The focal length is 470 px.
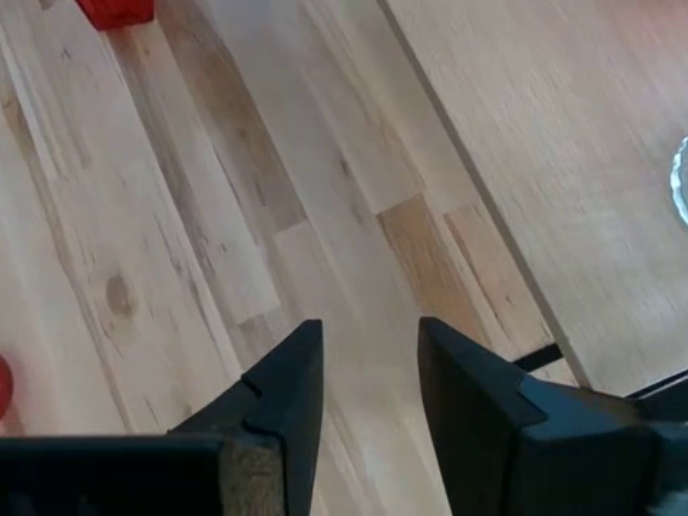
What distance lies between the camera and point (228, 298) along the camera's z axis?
0.337m

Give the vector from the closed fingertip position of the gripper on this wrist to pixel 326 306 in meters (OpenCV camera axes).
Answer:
(-0.020, 0.016, 0.224)

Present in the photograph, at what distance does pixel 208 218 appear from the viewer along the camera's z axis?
0.348 m

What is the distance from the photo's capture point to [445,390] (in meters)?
0.086

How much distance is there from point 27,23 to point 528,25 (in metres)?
0.410

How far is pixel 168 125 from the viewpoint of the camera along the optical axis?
0.364 metres

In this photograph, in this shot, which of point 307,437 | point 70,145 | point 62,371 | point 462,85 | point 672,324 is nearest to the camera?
point 307,437

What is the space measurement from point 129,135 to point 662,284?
0.362 metres

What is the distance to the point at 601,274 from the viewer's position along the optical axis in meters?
0.183

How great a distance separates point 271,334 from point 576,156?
22.3 cm

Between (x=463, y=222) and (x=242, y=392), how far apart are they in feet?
0.957

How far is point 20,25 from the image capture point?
38.7cm

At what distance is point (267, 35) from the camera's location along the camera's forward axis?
14.73 inches

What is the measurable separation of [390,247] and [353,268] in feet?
0.102

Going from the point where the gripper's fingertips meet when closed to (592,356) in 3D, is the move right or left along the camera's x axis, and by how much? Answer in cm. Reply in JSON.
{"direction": "right", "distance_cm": 8.7}

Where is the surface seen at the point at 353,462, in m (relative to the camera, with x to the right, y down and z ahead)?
(0.006, 0.138, 0.314)

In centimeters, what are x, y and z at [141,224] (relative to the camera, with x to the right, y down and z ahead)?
(-15.5, -2.6, 35.0)

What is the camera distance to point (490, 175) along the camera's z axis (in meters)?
0.193

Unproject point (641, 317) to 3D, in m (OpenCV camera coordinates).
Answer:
(0.113, 0.023, 0.180)

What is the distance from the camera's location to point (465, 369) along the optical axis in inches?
3.09

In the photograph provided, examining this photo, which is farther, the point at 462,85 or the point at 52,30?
the point at 52,30

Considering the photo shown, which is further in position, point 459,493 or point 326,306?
point 326,306

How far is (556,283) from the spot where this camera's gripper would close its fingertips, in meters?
0.107

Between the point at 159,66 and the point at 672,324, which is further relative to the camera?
the point at 159,66

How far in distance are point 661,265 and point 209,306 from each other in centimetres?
27.1

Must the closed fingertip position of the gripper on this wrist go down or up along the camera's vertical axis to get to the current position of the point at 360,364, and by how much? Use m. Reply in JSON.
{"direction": "down", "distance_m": 0.056}

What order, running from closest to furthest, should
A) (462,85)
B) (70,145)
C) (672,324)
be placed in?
(672,324), (462,85), (70,145)
